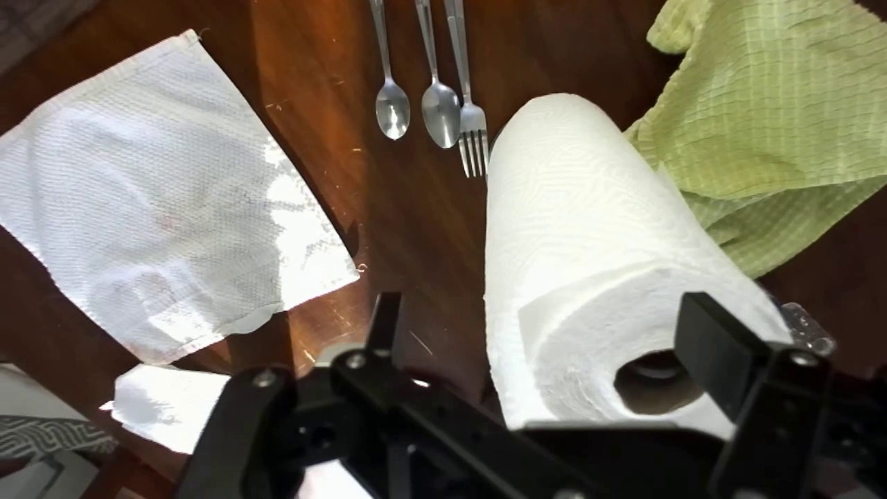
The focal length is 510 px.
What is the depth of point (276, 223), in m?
0.502
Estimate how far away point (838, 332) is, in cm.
59.9
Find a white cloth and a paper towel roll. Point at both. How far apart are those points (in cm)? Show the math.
White cloth: pixel (161, 208), depth: about 49.0 cm
Paper towel roll: pixel (601, 248), depth: about 22.6 cm
Difference in the image plane: about 34.5 cm
Depth difference = 49.0 - 22.6 = 26.4 cm
Straight-line distance = sqrt(difference in the image plane^2 + depth difference^2) = sqrt(34.5^2 + 26.4^2) = 43.4 cm
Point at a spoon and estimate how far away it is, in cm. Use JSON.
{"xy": [392, 104], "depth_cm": 43.7}
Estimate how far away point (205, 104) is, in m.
0.443
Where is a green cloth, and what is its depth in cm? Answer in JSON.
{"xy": [762, 130], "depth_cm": 41.9}
